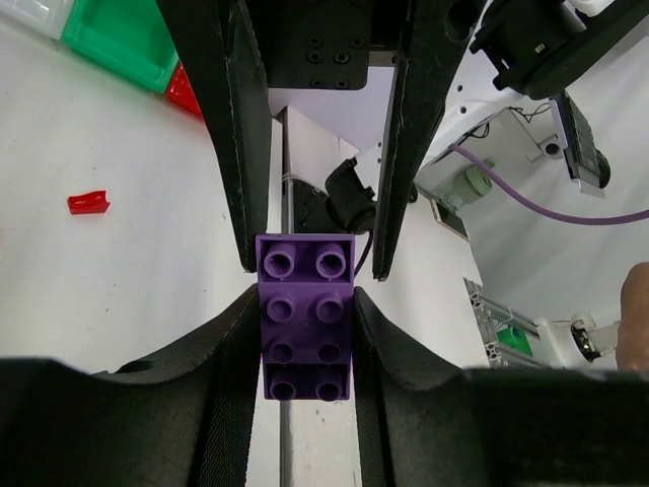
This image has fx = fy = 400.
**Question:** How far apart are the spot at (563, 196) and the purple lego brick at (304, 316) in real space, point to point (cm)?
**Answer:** 131.9 centimeters

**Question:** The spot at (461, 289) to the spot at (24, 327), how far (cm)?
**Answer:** 80.7 centimeters

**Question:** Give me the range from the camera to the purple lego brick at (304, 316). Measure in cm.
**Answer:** 13.1 centimeters

